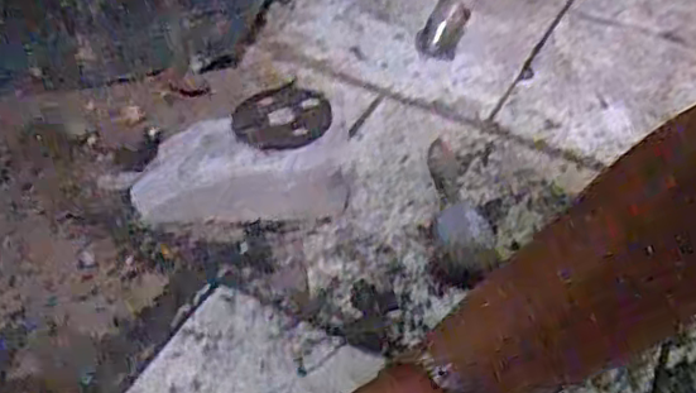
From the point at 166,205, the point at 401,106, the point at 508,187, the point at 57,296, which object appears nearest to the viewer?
the point at 57,296

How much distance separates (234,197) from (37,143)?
0.177 m

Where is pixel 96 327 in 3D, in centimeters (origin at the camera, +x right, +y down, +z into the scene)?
(-17.3, 9.0, 51.6)

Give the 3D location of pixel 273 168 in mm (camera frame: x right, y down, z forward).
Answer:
(-58, -21, 596)

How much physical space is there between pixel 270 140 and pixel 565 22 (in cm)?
51.0

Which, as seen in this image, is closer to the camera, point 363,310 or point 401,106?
point 363,310

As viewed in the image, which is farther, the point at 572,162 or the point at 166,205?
the point at 572,162

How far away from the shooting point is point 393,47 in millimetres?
882

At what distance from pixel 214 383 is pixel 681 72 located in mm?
675

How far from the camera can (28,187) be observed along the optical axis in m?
0.598

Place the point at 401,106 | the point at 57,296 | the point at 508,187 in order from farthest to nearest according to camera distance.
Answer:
1. the point at 401,106
2. the point at 508,187
3. the point at 57,296

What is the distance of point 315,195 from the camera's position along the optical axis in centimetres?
61.5

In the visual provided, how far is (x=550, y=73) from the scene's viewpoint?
0.880m

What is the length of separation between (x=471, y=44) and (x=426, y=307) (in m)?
0.416

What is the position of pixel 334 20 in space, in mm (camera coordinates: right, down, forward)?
(-18, -199, 906)

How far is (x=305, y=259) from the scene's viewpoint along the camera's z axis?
23.85 inches

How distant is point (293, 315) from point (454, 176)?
0.748 feet

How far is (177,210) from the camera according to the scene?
59.6 centimetres

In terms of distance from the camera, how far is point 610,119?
819mm

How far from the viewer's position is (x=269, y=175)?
0.598 metres

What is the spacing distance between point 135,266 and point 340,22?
44.3 centimetres

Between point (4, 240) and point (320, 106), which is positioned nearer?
point (4, 240)

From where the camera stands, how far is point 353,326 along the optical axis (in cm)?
55.1
